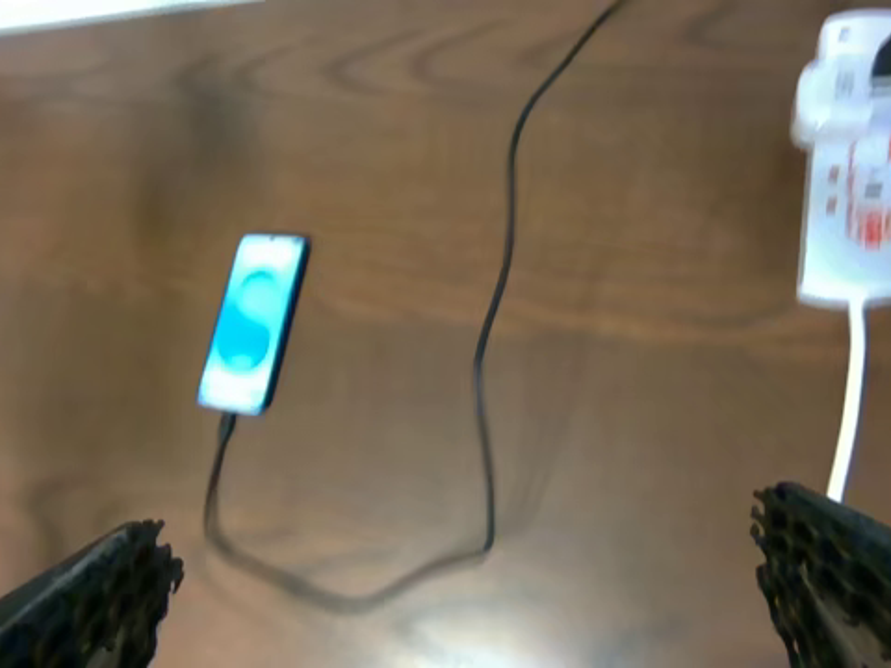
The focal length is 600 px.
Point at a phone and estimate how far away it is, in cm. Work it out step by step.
Location: (244, 362)
Edges: (231, 411), (276, 234)
Apparent size = √((276 − 231)² + (411 − 234)²) = 183 px
True size ≈ 16.2 cm
Depth = focal length × true size / apparent size = 600 × 16.2 / 183 = 53.1 cm
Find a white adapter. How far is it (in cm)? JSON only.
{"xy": [862, 119], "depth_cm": 36.5}
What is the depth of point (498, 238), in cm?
48.5
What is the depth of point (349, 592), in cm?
44.8
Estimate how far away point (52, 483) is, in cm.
57.2
